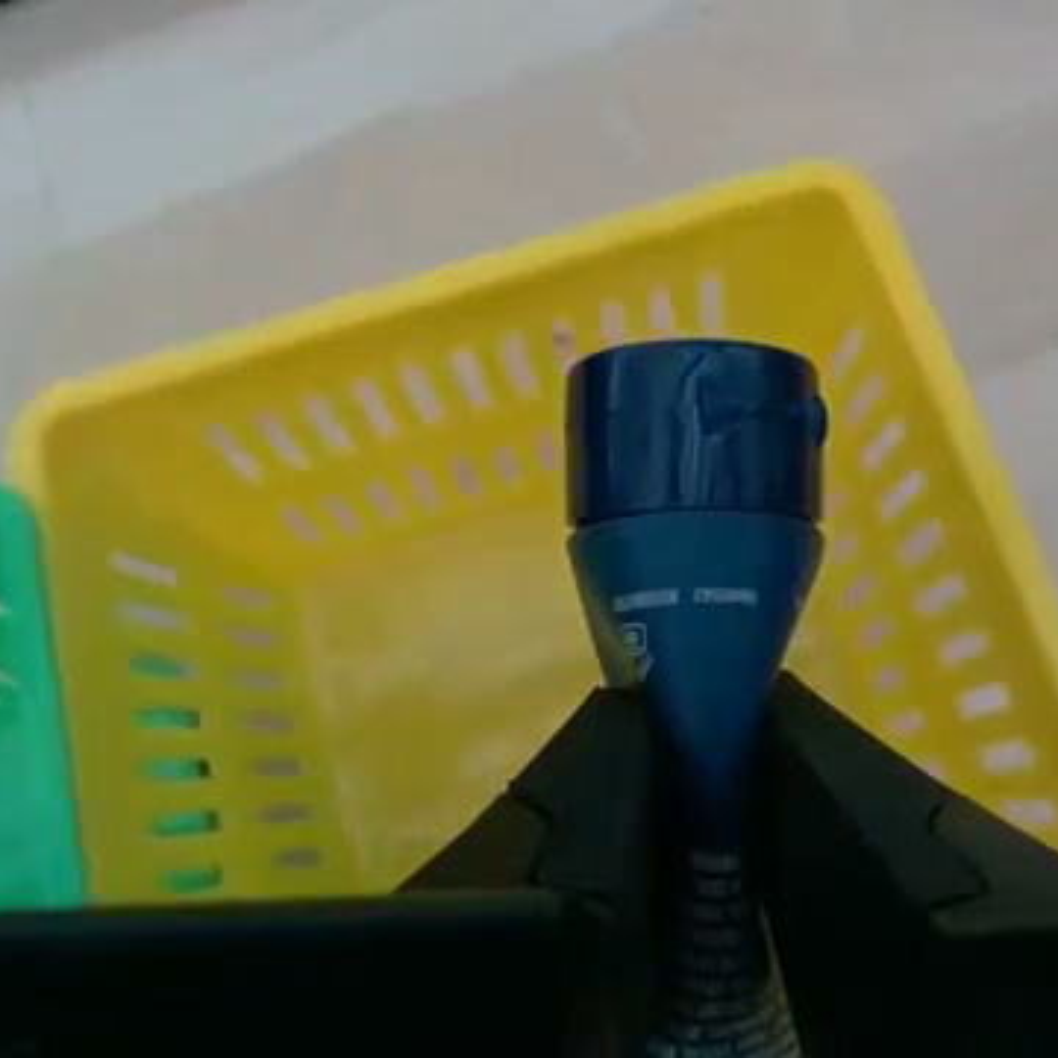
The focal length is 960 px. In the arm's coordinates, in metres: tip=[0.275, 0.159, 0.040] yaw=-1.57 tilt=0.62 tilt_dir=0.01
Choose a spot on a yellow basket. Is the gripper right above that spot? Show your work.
Yellow basket: pixel (938, 398)
Going straight down, the gripper lands at: (695, 706)
Error right in the image ≈ 0.028 m
Error up in the image ≈ 0.034 m
Image right, in the arm's axes = (cos(yaw), sin(yaw)) = (cos(-1.57), sin(-1.57)) = (0.001, -1.000)
Image up, in the arm's axes = (-sin(yaw), cos(yaw)) = (1.000, 0.001)
Move = error right · image right + error up · image up = 0.028 · (0.001, -1.000) + 0.034 · (1.000, 0.001) = (0.034, -0.028) m
New position = tip + move = (0.275, 0.159) + (0.034, -0.028) = (0.309, 0.131) m
Distance to move = √(0.034² + (-0.028)²) = 0.044 m
Lined up (within 0.02 m)? 0.044 ≥ 0.02, so no
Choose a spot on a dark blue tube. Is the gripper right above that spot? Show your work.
Dark blue tube: pixel (692, 559)
Going straight down, the gripper lands at: (695, 706)
Error right in the image ≈ -0.002 m
Error up in the image ≈ 0.010 m
Image right, in the arm's axes = (cos(yaw), sin(yaw)) = (cos(-1.57), sin(-1.57)) = (0.001, -1.000)
Image up, in the arm's axes = (-sin(yaw), cos(yaw)) = (1.000, 0.001)
Move = error right · image right + error up · image up = -0.002 · (0.001, -1.000) + 0.010 · (1.000, 0.001) = (0.010, 0.002) m
New position = tip + move = (0.275, 0.159) + (0.010, 0.002) = (0.285, 0.161) m
Distance to move = √(0.010² + 0.002²) = 0.010 m
Lined up (within 0.02 m)? 0.010 < 0.02, so yes
